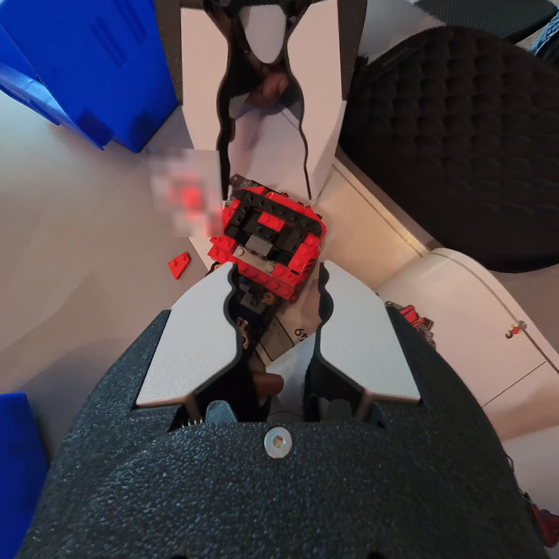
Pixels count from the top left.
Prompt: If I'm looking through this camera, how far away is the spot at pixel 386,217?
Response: 0.160 m

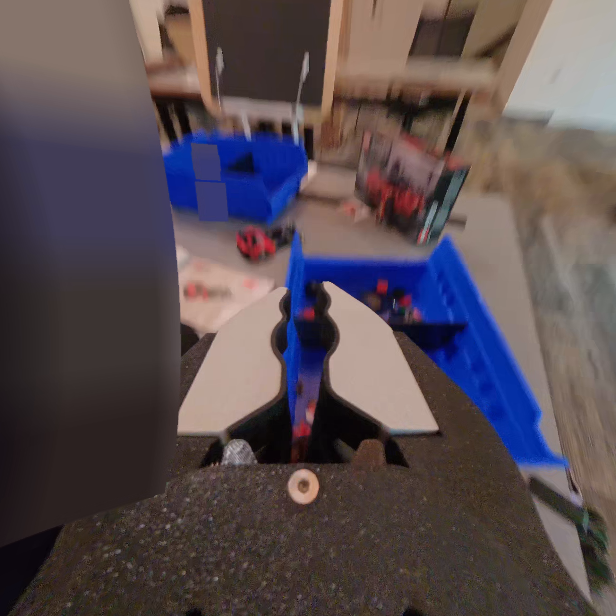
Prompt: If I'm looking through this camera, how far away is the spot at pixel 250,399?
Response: 0.070 m

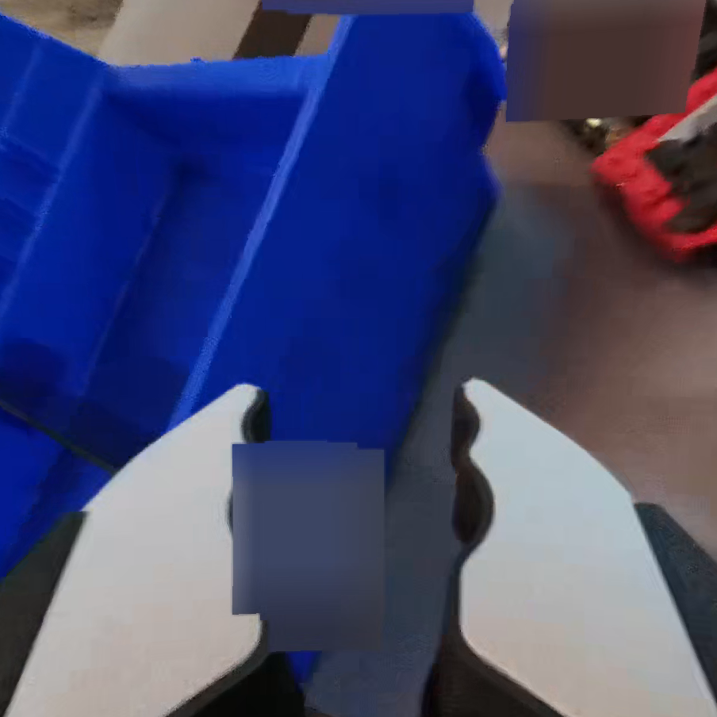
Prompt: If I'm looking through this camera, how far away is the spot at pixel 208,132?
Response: 0.298 m

